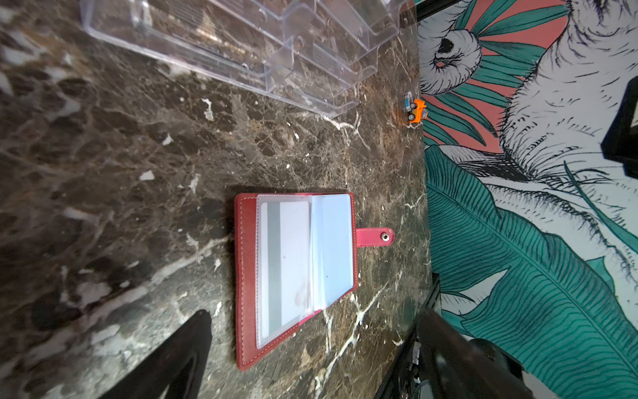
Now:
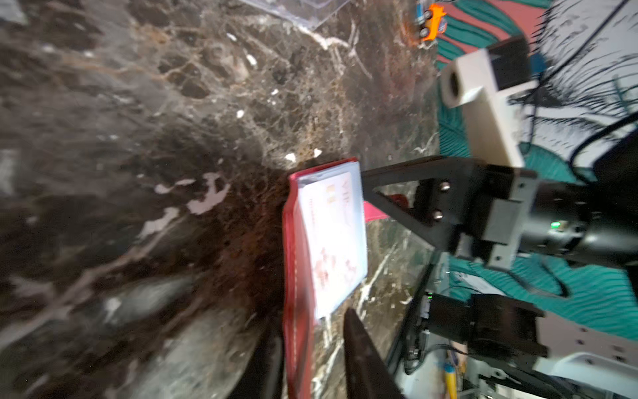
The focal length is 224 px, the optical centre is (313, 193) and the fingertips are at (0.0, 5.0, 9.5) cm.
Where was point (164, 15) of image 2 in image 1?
[261, 114]
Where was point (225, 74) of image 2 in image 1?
[283, 143]
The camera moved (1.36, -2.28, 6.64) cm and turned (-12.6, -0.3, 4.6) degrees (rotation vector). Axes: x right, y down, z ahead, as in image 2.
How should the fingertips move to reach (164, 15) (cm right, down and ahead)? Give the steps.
Match in image 1: (261, 114)
Lens distortion: small
With the camera's turn undone = (261, 114) rotated by (12.6, 0.3, -4.6) degrees = (248, 58)
Disparity in x = 248 − 164 = 84 px
Pixels from centre = 248 − 313 = -65 px
Depth = (focal length × move right − pixels from centre × move ahead) ÷ disparity = (224 × 1.36 − (-65) × 6.64) ÷ 84 = (304.64 − (-431.6)) ÷ 84 = 736.24 ÷ 84 = 8.8 cm
Right of the camera ≈ -5.8 cm
Down from the camera ≈ -6.6 cm
Offset = (right, down, depth) − fingertips = (-5.8, -6.6, 8.8) − (0.0, 5.0, 9.5) = (-5.8, -11.6, -0.7) cm
Between the fingers? no
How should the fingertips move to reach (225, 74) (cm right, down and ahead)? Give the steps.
Match in image 1: (283, 143)
Lens distortion: small
With the camera's turn undone = (283, 143) rotated by (12.6, 0.3, -4.6) degrees = (276, 91)
Disparity in x = 276 − 225 = 51 px
Pixels from centre = 276 − 313 = -37 px
Depth = (focal length × move right − pixels from centre × move ahead) ÷ disparity = (224 × 1.36 − (-37) × 6.64) ÷ 51 = (304.64 − (-245.68)) ÷ 51 = 550.32 ÷ 51 = 10.8 cm
Right of the camera ≈ -4.2 cm
Down from the camera ≈ -5.4 cm
Offset = (right, down, depth) − fingertips = (-4.2, -5.4, 10.8) − (0.0, 5.0, 9.5) = (-4.2, -10.4, 1.3) cm
Between the fingers? no
